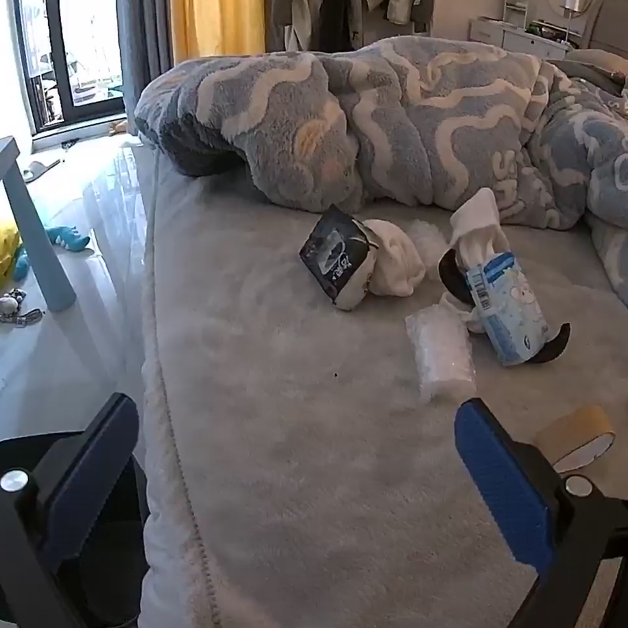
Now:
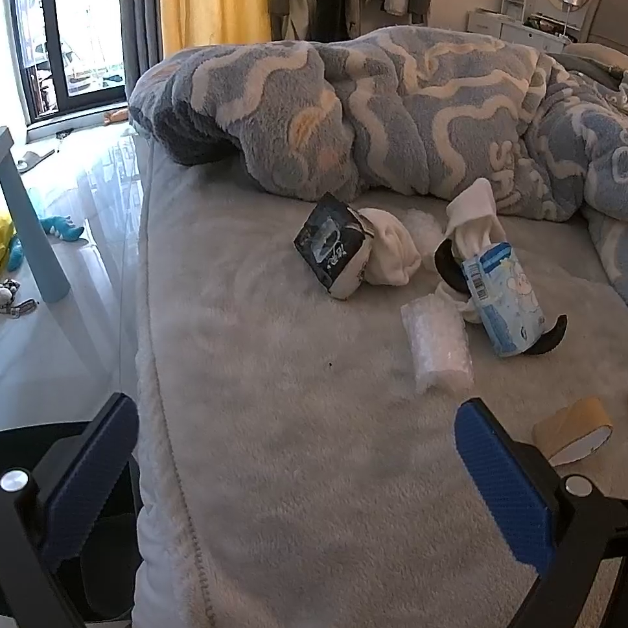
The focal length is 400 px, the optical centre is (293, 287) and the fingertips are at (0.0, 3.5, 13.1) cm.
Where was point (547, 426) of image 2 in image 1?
[550, 433]
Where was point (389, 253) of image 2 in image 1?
[393, 264]
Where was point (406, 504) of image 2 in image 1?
[409, 510]
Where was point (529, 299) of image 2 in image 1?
[532, 308]
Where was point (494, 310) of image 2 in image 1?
[497, 320]
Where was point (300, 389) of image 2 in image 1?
[304, 396]
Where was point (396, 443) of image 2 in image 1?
[399, 450]
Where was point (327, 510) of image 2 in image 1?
[331, 516]
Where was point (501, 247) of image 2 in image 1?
[505, 256]
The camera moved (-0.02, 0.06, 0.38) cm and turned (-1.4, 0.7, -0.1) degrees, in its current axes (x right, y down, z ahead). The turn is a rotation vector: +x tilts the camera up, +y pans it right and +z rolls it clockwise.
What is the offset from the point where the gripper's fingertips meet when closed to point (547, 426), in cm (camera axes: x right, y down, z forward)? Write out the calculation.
Same point in image 1: (550, 433)
Lens distortion: too large to triangulate
Estimated depth ≈ 17.2 cm
Right of the camera ≈ 13.5 cm
Down from the camera ≈ 7.4 cm
Offset = (right, down, depth) − fingertips = (13.5, 7.4, 17.2) − (0.0, 3.5, 13.1) = (13.5, 3.9, 4.1) cm
Would closing now pinch that exact spot? no
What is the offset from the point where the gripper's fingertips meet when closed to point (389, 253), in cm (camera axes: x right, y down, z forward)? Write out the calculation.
Same point in image 1: (393, 264)
Lens distortion: small
With the camera's turn undone = (393, 264) rotated by (1.4, -0.7, 0.1) degrees = (388, 254)
Disparity in x = 388 − 389 = -1 px, too small to triangulate
Estimated depth ≈ 27.3 cm
Right of the camera ≈ 6.7 cm
Down from the camera ≈ -2.4 cm
Offset = (right, down, depth) − fingertips = (6.7, -2.4, 27.3) − (0.0, 3.5, 13.1) = (6.7, -5.9, 14.2) cm
Would closing now pinch that exact spot? no
